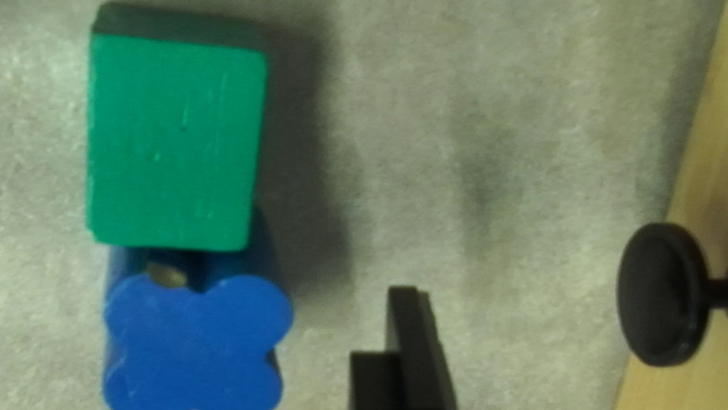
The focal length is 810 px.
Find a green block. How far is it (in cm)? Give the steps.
Location: (178, 64)
Endpoints: (89, 122), (259, 140)
Span in pixels = √((259 − 89)² + (140 − 122)²) = 171 px
Actual span ≈ 3.1 cm
Distance from the camera = focal length × actual span / span in pixels = 810 × 3.1 / 171 = 14.7 cm
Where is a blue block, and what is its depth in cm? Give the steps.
Location: (199, 309)
Endpoints: (106, 321), (292, 320)
Span in pixels = √((292 − 106)² + (321 − 320)²) = 186 px
Actual span ≈ 3.6 cm
Distance from the camera = focal length × actual span / span in pixels = 810 × 3.6 / 186 = 15.7 cm
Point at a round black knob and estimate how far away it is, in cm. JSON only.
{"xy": [670, 294], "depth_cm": 17.2}
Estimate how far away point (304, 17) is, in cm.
17.4
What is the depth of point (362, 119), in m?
0.187
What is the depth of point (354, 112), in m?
0.186
